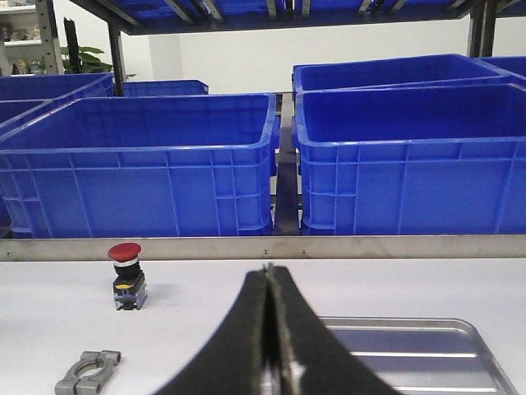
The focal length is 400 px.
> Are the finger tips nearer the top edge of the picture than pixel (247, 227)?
no
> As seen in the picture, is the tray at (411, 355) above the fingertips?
no
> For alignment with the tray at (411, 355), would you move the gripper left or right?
right
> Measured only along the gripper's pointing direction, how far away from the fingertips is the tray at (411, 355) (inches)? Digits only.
8.6
